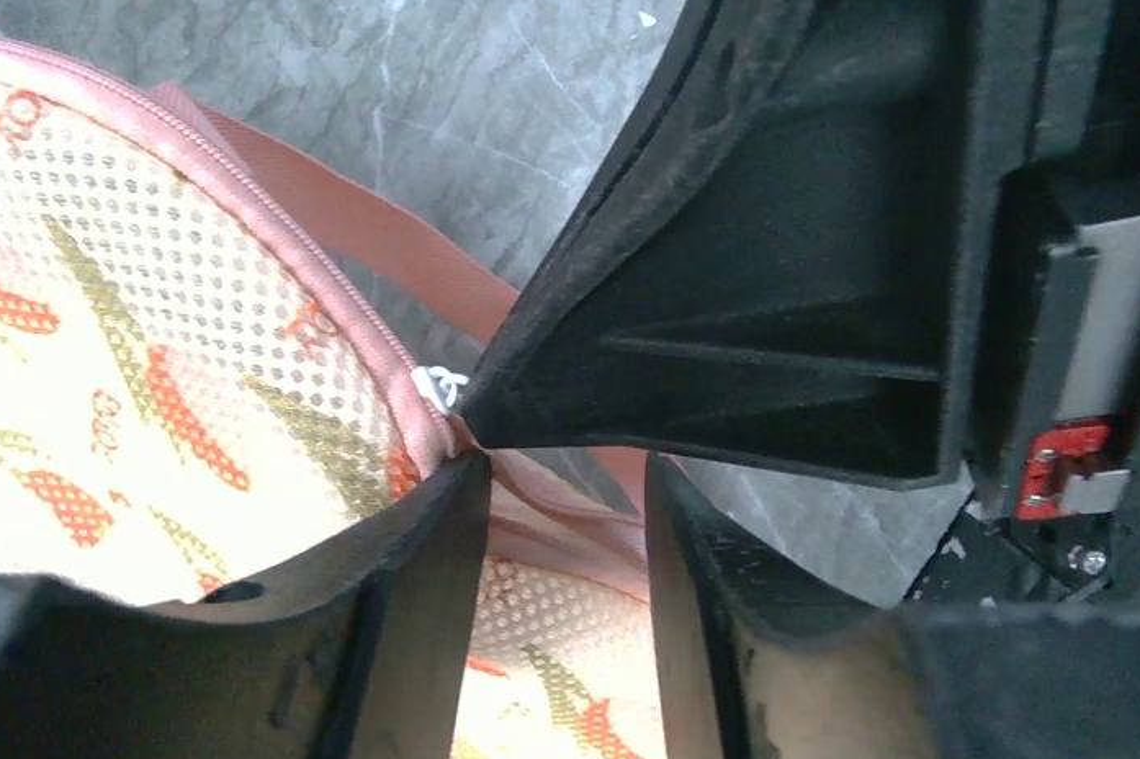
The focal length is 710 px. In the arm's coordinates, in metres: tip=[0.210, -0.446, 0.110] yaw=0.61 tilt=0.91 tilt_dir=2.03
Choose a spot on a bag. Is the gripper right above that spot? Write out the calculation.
Bag: pixel (170, 413)
Spot straight below the gripper: (524, 434)
Gap right in the picture ≈ -0.077 m
Gap up in the picture ≈ 0.011 m
Picture right, in the arm's axes = (cos(yaw), sin(yaw)) = (cos(0.61), sin(0.61)) = (0.820, 0.573)
Picture up, in the arm's axes = (-sin(yaw), cos(yaw)) = (-0.573, 0.820)
Move = gap right × picture right + gap up × picture up = -0.077 × (0.820, 0.573) + 0.011 × (-0.573, 0.820) = (-0.069, -0.035) m
Goal = tip + move = (0.210, -0.446) + (-0.069, -0.035) = (0.141, -0.481) m
Distance to move = √((-0.069)² + (-0.035)²) = 0.077 m
Lined up (within 0.02 m)? 0.077 ≥ 0.02, so no
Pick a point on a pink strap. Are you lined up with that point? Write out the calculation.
Pink strap: pixel (359, 224)
Spot straight below the gripper: (524, 434)
Gap right in the picture ≈ -0.055 m
Gap up in the picture ≈ 0.069 m
Picture right, in the arm's axes = (cos(yaw), sin(yaw)) = (cos(0.61), sin(0.61)) = (0.820, 0.573)
Picture up, in the arm's axes = (-sin(yaw), cos(yaw)) = (-0.573, 0.820)
Move = gap right × picture right + gap up × picture up = -0.055 × (0.820, 0.573) + 0.069 × (-0.573, 0.820) = (-0.085, 0.025) m
Goal = tip + move = (0.210, -0.446) + (-0.085, 0.025) = (0.125, -0.421) m
Distance to move = √((-0.085)² + 0.025²) = 0.089 m
Lined up (within 0.02 m)? 0.089 ≥ 0.02, so no
